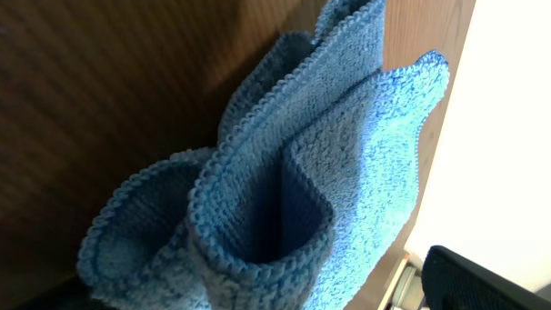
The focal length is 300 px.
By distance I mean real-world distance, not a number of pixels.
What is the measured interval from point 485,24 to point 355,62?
441 millimetres

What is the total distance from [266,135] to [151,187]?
35 millimetres

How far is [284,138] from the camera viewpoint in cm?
8.5

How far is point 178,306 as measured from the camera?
79 mm

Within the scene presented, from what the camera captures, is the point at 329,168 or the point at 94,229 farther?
the point at 329,168

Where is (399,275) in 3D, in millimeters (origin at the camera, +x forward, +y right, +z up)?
(1176, 499, -487)

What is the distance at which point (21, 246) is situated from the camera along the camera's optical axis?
68 mm

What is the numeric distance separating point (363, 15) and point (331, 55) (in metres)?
0.02

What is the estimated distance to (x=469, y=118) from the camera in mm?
541

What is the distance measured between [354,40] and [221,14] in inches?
1.61

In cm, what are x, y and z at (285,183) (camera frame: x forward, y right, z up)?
(8.6, 0.3, -0.8)

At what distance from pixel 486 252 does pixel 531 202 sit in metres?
0.31

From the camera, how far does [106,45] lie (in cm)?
6.7

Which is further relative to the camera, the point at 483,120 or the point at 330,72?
the point at 483,120

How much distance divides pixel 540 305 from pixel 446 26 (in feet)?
1.03

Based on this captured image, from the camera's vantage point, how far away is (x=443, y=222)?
2.803 ft

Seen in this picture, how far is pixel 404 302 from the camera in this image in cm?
124.5

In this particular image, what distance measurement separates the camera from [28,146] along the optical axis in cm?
6.2

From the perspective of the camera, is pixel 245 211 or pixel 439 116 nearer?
pixel 245 211

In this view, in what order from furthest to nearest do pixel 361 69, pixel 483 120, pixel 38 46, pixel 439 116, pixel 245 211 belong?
pixel 483 120 → pixel 439 116 → pixel 361 69 → pixel 245 211 → pixel 38 46

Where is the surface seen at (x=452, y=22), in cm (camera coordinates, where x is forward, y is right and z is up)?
(31.0, 18.7, 14.0)

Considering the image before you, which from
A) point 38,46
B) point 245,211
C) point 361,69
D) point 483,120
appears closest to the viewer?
point 38,46

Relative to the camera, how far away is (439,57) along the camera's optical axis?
0.12m
